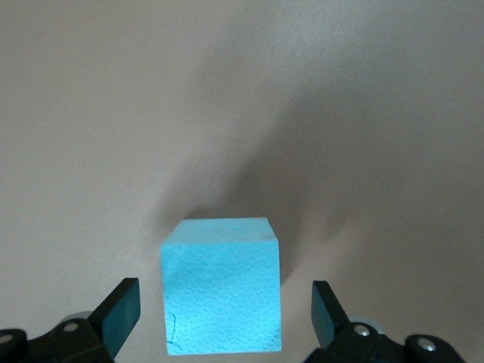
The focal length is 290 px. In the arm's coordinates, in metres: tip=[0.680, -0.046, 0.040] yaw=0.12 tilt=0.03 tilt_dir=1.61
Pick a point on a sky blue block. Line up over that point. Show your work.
Sky blue block: pixel (221, 286)
Going straight down, the gripper lands at: (226, 295)
Error right in the picture ≈ 0.000 m
Error up in the picture ≈ 0.020 m
Picture right, in the arm's axes = (cos(yaw), sin(yaw)) = (cos(0.12), sin(0.12)) = (0.993, 0.120)
Picture up, in the arm's axes = (-sin(yaw), cos(yaw)) = (-0.120, 0.993)
Move = error right × picture right + error up × picture up = 0.000 × (0.993, 0.120) + 0.020 × (-0.120, 0.993) = (-0.002, 0.020) m
Goal = tip + move = (0.680, -0.046) + (-0.002, 0.020) = (0.678, -0.026) m
Distance to move = √((-0.002)² + 0.020²) = 0.02010 m
Lined up to begin with (within 0.02 m)? 0.02010 ≥ 0.02, so no
